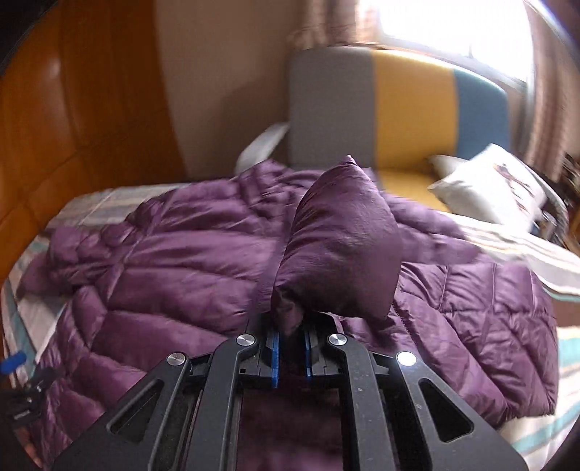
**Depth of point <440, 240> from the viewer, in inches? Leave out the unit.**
7.9

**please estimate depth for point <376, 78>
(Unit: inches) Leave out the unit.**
26.9

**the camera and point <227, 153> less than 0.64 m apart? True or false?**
false

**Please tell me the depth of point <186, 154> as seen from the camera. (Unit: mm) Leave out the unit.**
1503

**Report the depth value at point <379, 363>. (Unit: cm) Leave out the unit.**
7.1

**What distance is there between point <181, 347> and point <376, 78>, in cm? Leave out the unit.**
101.8

